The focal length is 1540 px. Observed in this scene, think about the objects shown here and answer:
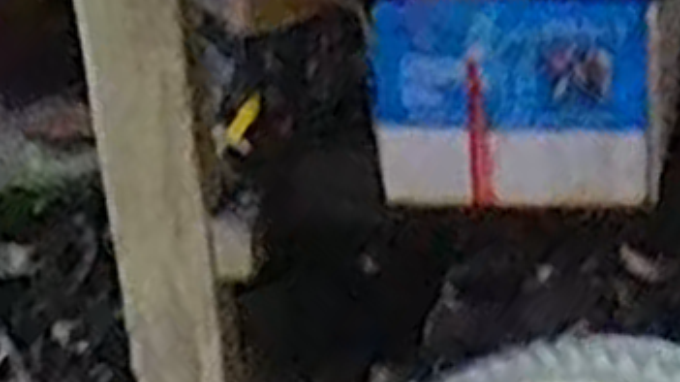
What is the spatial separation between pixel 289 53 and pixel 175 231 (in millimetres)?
147

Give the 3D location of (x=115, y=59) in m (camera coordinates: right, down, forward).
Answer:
(-0.141, -0.083, 1.004)

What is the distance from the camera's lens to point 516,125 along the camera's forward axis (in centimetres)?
100.8

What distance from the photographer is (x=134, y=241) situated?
1062mm

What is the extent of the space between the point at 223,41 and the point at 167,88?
83 mm

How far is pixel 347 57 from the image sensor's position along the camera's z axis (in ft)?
3.538

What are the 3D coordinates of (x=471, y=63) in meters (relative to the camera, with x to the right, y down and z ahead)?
(0.085, -0.082, 0.993)

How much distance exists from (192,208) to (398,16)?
0.621 feet

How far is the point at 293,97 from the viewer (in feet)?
3.614

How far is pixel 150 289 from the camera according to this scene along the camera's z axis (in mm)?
1071

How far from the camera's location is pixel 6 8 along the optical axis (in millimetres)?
1324

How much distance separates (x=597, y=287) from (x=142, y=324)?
321 mm

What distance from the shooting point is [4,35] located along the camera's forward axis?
1.310 m

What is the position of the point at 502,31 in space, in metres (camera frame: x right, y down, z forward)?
(0.103, -0.101, 0.977)

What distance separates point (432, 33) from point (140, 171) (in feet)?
0.704

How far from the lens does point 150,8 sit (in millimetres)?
984

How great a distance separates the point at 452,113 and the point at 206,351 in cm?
24.1

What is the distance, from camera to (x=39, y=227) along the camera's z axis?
135.1 centimetres
